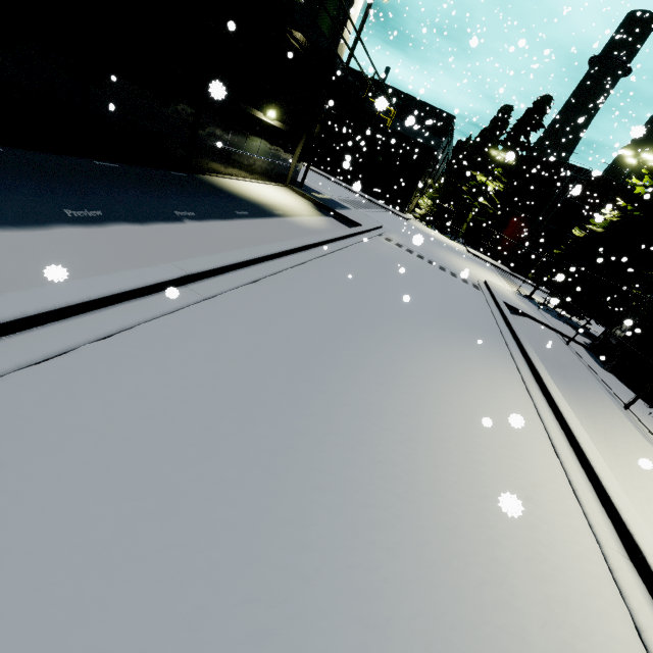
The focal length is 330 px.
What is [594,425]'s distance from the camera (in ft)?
28.2

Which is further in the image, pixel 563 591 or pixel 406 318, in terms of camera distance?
pixel 406 318

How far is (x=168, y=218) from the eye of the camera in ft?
24.7

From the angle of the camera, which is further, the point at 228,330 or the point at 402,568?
the point at 228,330

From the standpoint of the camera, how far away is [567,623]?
318 cm

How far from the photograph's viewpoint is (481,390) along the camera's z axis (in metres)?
6.89

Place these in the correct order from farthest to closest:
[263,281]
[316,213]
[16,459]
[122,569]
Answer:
[316,213]
[263,281]
[16,459]
[122,569]

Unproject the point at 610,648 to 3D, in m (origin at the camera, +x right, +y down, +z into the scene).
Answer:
(2.74, 3.10, 3.15)

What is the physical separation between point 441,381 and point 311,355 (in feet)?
9.38

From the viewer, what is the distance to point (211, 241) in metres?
7.97

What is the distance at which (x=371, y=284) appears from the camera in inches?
394

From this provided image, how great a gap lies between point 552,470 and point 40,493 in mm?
6643

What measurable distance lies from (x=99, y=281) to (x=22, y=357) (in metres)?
1.34

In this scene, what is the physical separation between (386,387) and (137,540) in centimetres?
389

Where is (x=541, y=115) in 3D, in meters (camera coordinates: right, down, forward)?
(23.23, -22.79, 35.31)

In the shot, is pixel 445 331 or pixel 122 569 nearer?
pixel 122 569

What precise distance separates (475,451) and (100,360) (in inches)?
200

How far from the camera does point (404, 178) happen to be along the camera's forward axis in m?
38.4

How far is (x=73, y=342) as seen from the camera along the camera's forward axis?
3352 mm

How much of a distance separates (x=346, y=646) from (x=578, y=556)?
346cm

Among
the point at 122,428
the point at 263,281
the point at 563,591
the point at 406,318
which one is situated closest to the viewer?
the point at 122,428

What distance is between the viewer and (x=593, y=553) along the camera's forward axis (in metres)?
4.16

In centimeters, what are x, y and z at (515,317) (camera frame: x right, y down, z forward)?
(938, -43, 1619)
